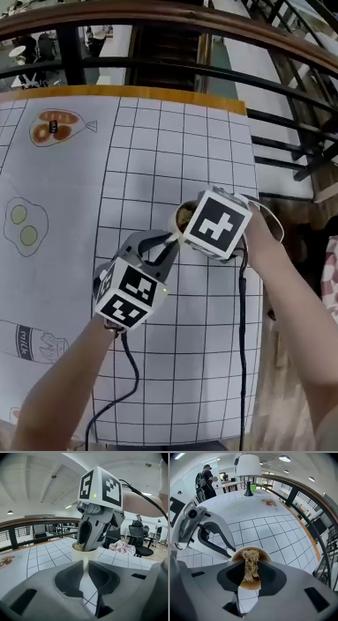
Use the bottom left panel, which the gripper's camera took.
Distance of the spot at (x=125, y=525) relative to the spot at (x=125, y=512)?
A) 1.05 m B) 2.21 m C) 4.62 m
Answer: A
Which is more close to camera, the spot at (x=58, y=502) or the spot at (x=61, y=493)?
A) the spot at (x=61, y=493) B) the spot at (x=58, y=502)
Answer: A
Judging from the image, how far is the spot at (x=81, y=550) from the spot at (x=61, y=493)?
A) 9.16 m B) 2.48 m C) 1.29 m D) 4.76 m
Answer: D
